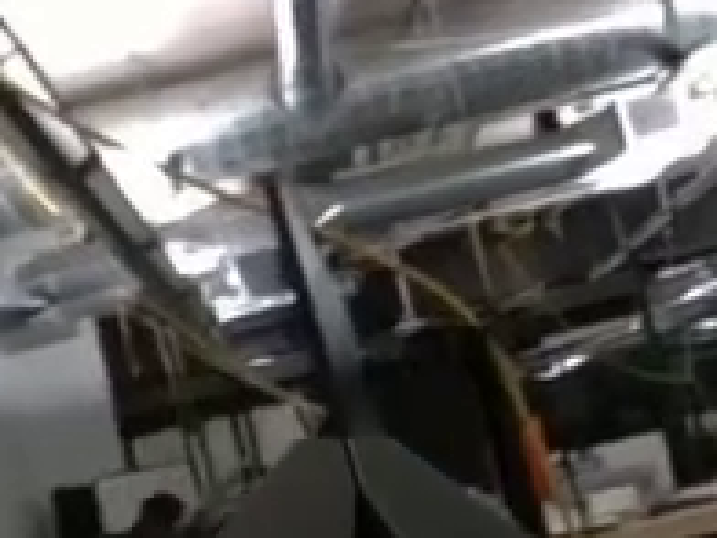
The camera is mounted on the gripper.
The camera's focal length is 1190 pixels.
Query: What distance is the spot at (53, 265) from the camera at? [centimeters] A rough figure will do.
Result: Approximately 479 centimeters.
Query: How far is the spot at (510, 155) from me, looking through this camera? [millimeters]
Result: Approximately 5023 millimeters.
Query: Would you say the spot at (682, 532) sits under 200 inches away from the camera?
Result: yep
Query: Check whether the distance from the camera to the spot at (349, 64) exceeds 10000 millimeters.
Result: nope
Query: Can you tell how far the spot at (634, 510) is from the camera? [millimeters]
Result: The spot at (634, 510) sits about 2415 millimeters away.
